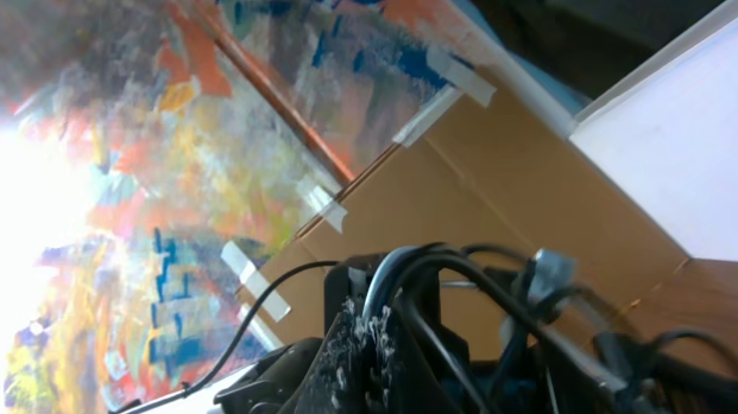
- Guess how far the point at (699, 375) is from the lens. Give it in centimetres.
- It's roughly 19.1 centimetres from the lens.
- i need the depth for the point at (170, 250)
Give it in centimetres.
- 97.0 centimetres or so.
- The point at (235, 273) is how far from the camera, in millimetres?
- Its depth is about 942 millimetres.
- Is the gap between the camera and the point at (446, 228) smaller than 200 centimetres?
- Yes.
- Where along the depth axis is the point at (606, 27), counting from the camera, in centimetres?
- It's roughly 62.6 centimetres from the lens.
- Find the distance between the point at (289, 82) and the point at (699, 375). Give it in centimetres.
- Somewhere around 95.1 centimetres.
